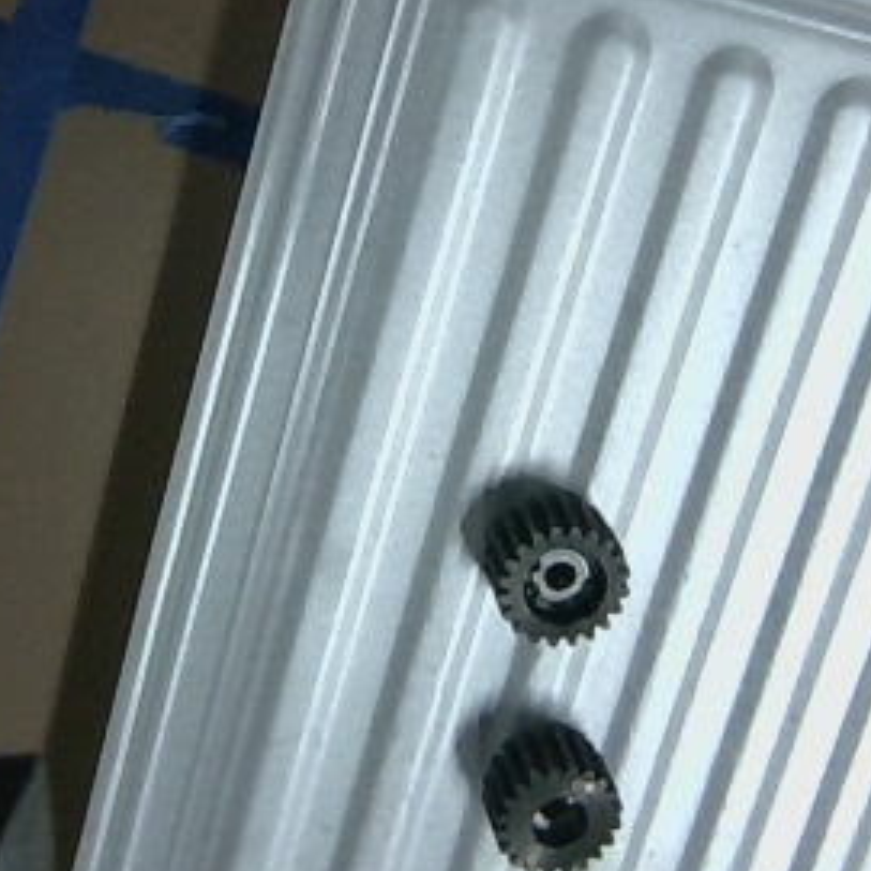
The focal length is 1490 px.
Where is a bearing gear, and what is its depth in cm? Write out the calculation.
Pixel: (551, 798)
Edge pixels: (521, 734), (580, 870)
Apparent span = √((580 − 521)² + (870 − 734)²) = 148 px
Real span ≈ 2.3 cm
Distance from the camera = focal length × real span ÷ apparent span = 1490 × 2.3 ÷ 148 = 23.2 cm
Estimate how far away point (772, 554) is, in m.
0.25
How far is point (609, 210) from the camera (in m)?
0.23
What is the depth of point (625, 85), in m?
0.23
